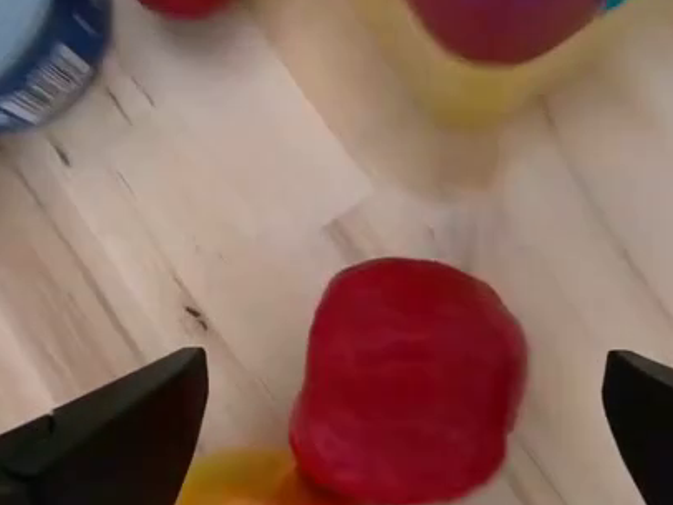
[request] For this frame, decide whether the end effector is aligned with the red fruit at x=405, y=416 to within 30 mm.
[reply] Yes
[request] How far forward is the red fruit at x=405, y=416, measured from the fingertips along where the gripper points?
[reply] 5 mm
